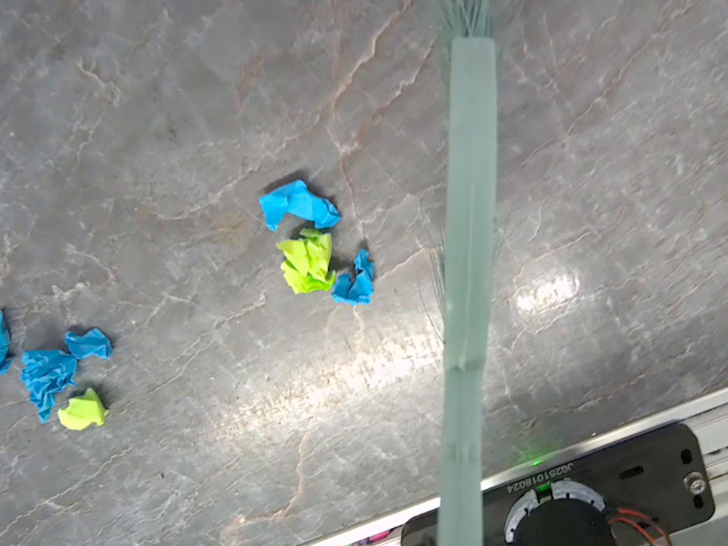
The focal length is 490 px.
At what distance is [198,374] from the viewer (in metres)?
0.30

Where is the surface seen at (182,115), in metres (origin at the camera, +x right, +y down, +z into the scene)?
(-0.086, -0.072, 0.265)

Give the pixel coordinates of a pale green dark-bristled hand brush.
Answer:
(468,212)

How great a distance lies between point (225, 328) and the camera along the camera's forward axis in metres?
0.29

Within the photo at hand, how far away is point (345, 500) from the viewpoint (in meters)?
0.32

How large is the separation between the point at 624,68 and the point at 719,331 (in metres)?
0.15

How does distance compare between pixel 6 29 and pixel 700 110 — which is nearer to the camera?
pixel 700 110

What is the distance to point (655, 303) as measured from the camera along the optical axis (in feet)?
0.82

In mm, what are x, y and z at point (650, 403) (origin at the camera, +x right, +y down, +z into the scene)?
(174, 74, 267)

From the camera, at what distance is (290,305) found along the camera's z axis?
0.28 metres

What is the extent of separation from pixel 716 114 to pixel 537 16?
0.10 m

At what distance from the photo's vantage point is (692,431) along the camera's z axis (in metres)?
0.27

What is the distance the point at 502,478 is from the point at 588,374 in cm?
8.5

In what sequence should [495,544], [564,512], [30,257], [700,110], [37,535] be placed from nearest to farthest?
[495,544] < [700,110] < [564,512] < [30,257] < [37,535]

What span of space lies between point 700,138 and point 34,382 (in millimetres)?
379

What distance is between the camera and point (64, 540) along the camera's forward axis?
1.163 feet

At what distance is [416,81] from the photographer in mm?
241

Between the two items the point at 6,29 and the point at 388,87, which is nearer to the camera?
the point at 388,87
